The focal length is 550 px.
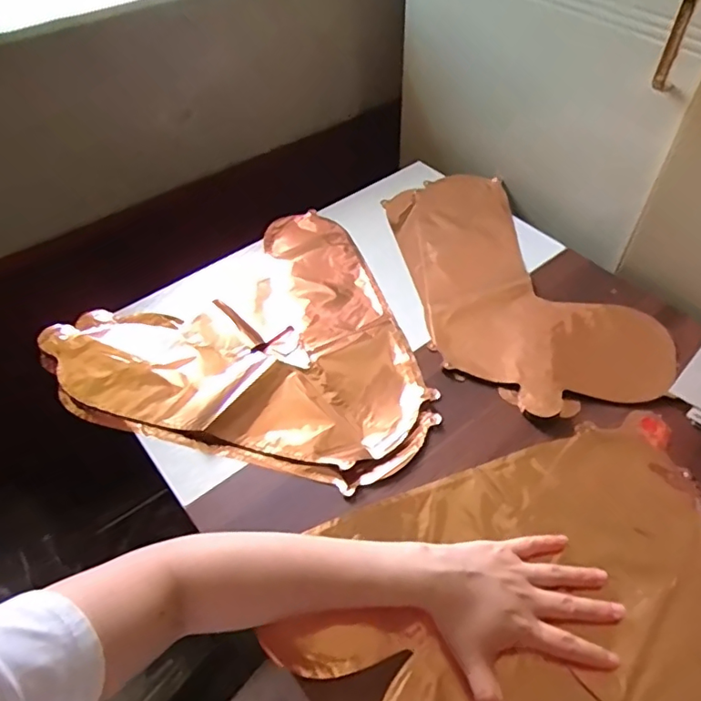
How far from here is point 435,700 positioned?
403 millimetres

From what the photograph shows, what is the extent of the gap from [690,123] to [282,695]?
77.9 cm

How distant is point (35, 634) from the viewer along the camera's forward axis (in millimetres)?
298

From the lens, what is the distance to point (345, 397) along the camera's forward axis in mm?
572

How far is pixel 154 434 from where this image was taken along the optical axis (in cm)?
55.2

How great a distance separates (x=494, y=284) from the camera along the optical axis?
0.68 meters

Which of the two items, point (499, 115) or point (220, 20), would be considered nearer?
point (220, 20)

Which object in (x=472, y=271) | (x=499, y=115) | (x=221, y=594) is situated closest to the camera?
(x=221, y=594)

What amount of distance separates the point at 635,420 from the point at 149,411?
0.50 meters

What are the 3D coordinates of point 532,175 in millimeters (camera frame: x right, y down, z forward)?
(370, -357, 1112)

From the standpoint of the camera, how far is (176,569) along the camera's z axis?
0.40 m

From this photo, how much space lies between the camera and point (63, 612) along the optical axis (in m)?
0.32

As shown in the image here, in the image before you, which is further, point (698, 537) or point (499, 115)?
point (499, 115)

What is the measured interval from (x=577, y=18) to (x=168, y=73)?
0.73 meters

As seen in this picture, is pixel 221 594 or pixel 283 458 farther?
pixel 283 458

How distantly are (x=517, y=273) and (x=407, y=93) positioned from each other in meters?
0.49

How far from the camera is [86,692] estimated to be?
315 mm

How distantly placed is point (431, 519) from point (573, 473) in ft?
0.47

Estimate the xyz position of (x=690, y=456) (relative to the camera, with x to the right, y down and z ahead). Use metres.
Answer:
(0.328, 0.102, 0.526)

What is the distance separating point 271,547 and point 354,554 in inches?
2.52

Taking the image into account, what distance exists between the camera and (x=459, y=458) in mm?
525

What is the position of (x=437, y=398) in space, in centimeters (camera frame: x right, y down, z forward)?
(9.2, 5.0, 57.4)

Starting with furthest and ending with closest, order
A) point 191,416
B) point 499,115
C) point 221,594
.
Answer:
point 499,115
point 191,416
point 221,594
